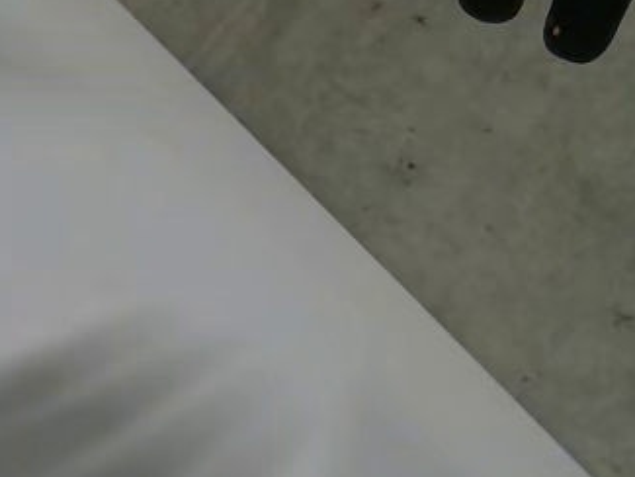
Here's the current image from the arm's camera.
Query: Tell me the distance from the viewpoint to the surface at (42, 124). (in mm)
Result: About 403 mm.
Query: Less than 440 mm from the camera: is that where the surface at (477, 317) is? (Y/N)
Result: N.
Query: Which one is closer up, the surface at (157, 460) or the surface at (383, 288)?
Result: The surface at (157, 460).
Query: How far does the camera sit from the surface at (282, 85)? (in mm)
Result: About 674 mm.
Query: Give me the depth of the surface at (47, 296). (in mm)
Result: About 298 mm.
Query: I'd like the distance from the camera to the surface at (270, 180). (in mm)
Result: About 619 mm.
